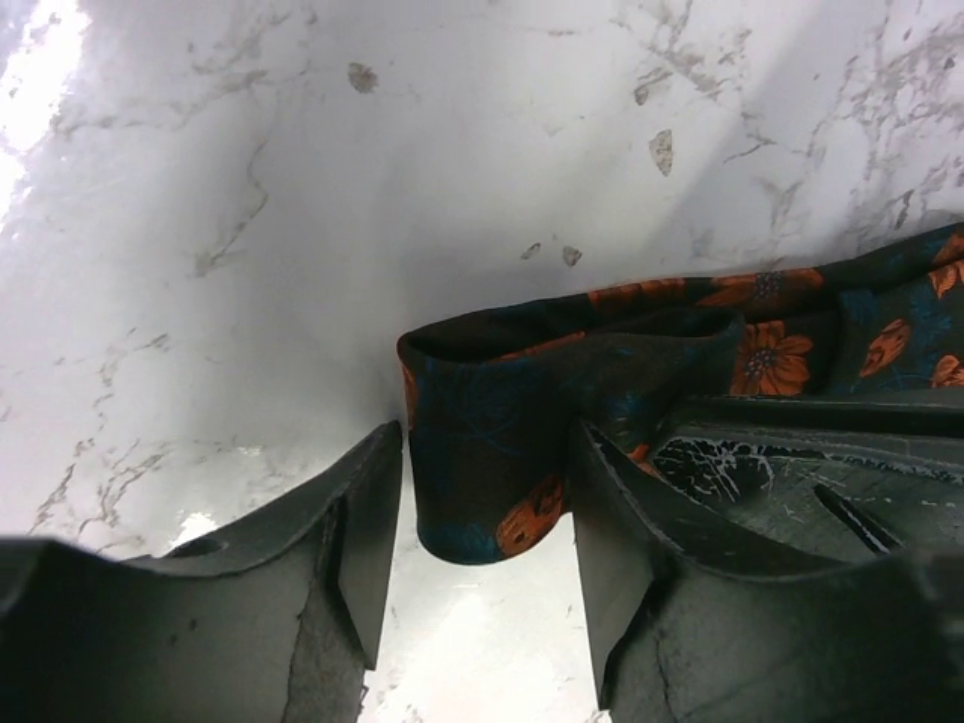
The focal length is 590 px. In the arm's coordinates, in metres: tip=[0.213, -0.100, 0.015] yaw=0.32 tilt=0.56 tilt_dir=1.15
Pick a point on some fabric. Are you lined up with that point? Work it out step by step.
Fabric: pixel (500, 380)
Spot straight below the gripper: (484, 437)
Gap right in the picture ~ -0.001 m
Gap up in the picture ~ 0.022 m
Picture right, in the arm's axes = (cos(yaw), sin(yaw)) = (cos(0.32), sin(0.32)) = (0.949, 0.315)
Picture up, in the arm's axes = (-sin(yaw), cos(yaw)) = (-0.315, 0.949)
Move = gap right * picture right + gap up * picture up = -0.001 * (0.949, 0.315) + 0.022 * (-0.315, 0.949) = (-0.008, 0.021) m
New position = tip + move = (0.213, -0.100) + (-0.008, 0.021) = (0.205, -0.079) m
Distance to move = sqrt((-0.008)**2 + 0.021**2) = 0.022 m
Lined up (within 0.02 m)? 0.022 >= 0.02, so no
